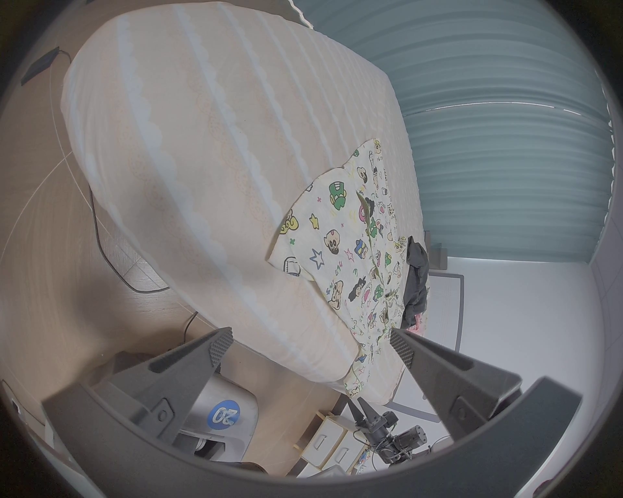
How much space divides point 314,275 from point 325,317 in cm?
9.3

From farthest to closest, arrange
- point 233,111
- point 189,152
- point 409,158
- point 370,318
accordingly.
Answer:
point 409,158
point 370,318
point 233,111
point 189,152

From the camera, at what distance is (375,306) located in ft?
1.463

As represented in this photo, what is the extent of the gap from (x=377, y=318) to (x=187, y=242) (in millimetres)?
505

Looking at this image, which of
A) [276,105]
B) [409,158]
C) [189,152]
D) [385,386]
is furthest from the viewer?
[409,158]

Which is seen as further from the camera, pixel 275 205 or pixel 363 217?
pixel 363 217

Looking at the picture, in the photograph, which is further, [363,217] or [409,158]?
[409,158]

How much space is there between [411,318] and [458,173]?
1346mm

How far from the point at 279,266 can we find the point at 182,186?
12.7 centimetres

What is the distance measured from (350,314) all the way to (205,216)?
0.312 m

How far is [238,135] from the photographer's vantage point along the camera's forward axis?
0.143 m

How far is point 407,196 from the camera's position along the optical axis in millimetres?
786

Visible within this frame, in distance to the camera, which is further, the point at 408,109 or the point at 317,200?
the point at 408,109

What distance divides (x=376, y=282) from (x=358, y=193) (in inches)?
9.73

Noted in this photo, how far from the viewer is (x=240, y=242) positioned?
6.28 inches

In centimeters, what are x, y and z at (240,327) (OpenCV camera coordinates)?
(-8.7, 9.6, 18.8)

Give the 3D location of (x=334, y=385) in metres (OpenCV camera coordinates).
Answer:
(0.066, 0.379, 0.387)

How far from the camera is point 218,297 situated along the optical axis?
160 millimetres

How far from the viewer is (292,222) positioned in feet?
0.663

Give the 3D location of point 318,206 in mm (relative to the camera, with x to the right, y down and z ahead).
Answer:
(11, -62, 241)

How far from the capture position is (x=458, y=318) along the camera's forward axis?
1.194 meters

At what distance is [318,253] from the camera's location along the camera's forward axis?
229mm

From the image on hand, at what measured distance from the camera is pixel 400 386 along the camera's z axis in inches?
40.04
